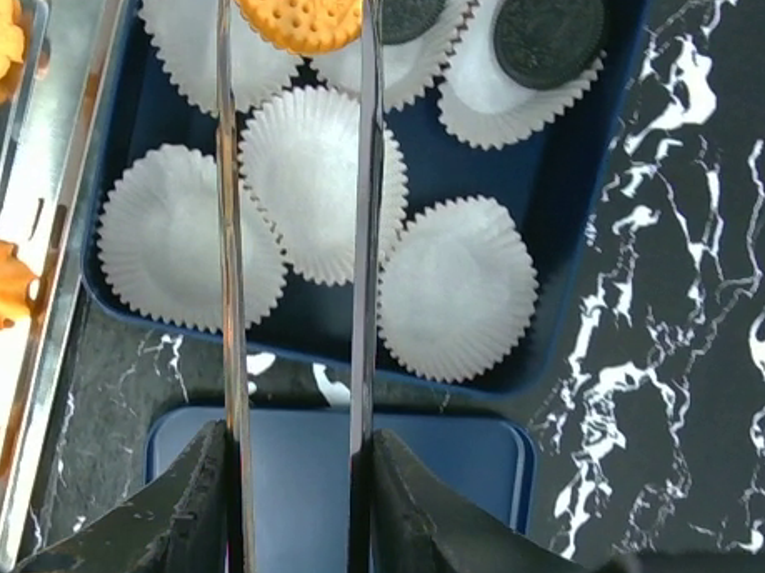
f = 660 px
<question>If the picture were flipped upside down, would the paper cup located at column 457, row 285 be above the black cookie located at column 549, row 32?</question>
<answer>yes</answer>
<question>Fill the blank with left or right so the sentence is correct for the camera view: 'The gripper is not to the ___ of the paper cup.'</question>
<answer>right</answer>
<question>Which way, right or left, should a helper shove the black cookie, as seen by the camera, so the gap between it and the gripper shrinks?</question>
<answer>left</answer>
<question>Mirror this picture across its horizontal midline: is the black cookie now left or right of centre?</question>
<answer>right</answer>
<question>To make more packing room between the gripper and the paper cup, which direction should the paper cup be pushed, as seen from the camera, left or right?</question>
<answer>right</answer>
